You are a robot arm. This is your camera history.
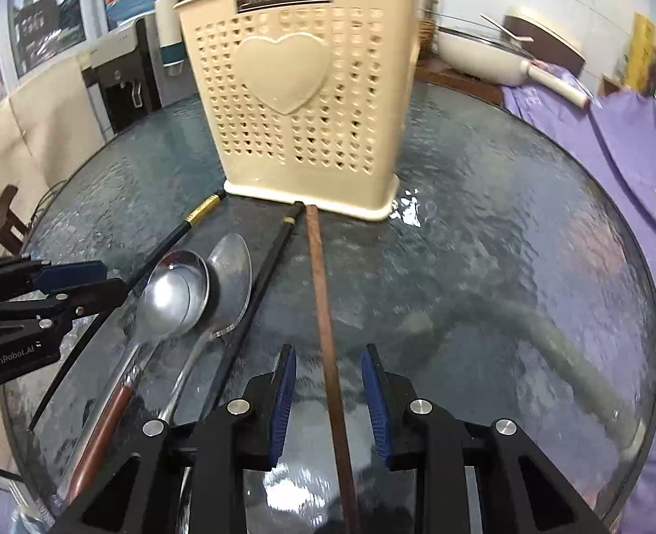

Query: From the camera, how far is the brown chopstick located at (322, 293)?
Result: 15.9 cm
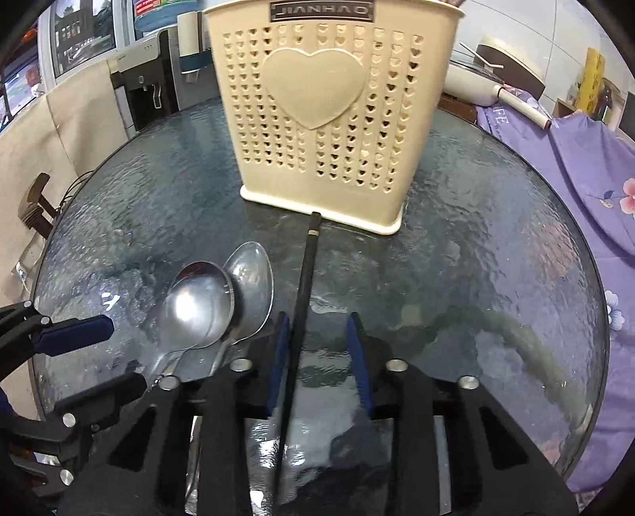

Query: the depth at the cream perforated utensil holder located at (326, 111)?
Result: 11.7 cm
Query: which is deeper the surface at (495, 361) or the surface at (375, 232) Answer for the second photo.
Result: the surface at (375, 232)
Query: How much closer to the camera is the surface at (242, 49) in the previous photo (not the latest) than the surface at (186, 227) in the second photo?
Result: 5.8 cm
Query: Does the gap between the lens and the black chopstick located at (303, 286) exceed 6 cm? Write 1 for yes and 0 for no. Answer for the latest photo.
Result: 1
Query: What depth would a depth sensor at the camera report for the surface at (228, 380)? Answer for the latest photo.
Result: 6.8 cm
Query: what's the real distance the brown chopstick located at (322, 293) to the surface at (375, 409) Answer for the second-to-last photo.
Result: 8.2 cm
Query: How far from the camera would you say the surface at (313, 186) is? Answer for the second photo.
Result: 16.7 cm
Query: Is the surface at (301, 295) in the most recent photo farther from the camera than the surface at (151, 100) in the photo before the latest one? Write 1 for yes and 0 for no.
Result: 0
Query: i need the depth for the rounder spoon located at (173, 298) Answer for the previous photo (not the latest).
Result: 13.5 cm
